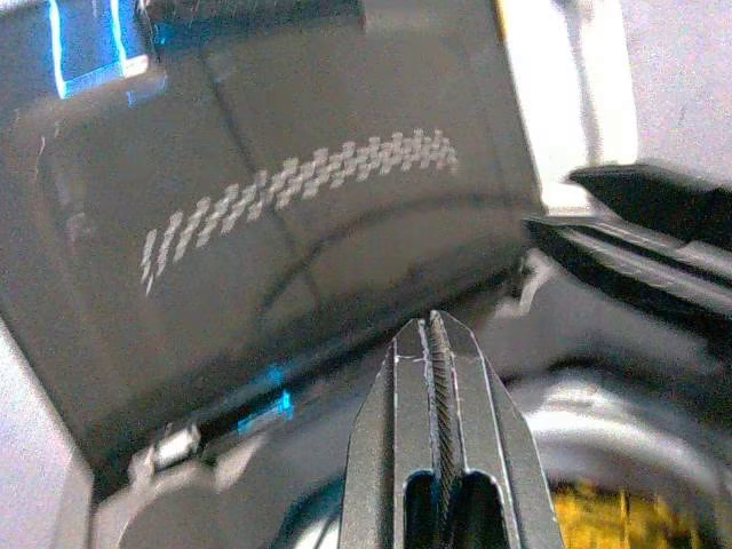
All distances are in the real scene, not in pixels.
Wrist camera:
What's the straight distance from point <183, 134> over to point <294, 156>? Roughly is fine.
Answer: 8 cm.
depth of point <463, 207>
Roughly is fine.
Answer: 42 cm.
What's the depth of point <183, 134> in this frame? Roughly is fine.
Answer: 30 cm.
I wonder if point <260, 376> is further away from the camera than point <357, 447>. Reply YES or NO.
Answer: YES.
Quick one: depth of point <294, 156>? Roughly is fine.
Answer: 34 cm.
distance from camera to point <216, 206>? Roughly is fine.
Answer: 32 cm.
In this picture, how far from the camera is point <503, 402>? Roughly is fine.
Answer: 8 cm.
